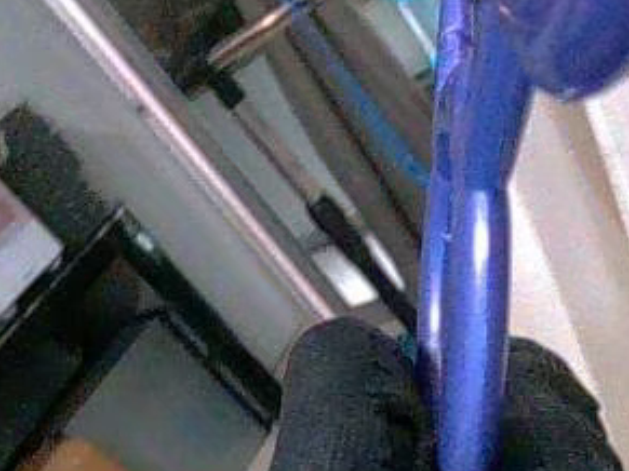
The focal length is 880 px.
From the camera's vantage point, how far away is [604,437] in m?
0.072

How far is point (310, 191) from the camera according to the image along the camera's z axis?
77.0cm

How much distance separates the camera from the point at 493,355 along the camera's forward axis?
0.070 metres

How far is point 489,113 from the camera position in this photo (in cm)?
6.6

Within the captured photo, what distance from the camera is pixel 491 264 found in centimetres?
7.0

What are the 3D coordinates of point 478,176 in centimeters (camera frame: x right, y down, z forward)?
(1.3, -0.5, 7.0)

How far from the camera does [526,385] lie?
7.8 cm

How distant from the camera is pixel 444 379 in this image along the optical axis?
71 millimetres

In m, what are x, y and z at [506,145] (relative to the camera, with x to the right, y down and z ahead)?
(0.015, -0.007, 0.068)

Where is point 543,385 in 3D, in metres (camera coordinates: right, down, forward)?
(0.021, 0.014, 0.079)

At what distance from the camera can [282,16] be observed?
2.365 feet

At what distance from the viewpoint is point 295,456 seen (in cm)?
6.9
